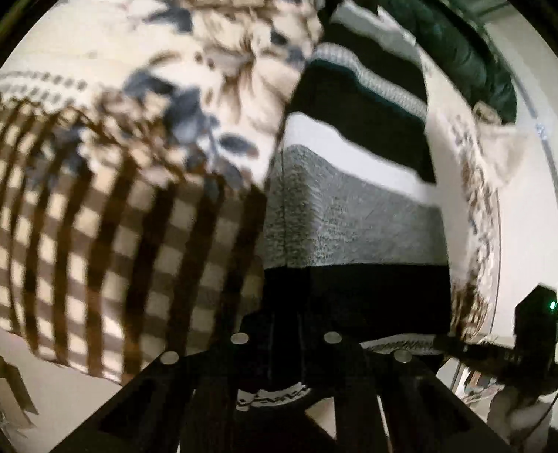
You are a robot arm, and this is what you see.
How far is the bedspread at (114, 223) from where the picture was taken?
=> 11.3 centimetres.
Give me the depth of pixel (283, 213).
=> 13.9 centimetres.
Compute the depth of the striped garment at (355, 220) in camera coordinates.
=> 16.3 centimetres.
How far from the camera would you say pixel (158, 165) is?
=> 12.8 centimetres.
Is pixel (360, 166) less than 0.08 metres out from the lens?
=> Nope.
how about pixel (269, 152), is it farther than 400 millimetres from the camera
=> Nope.
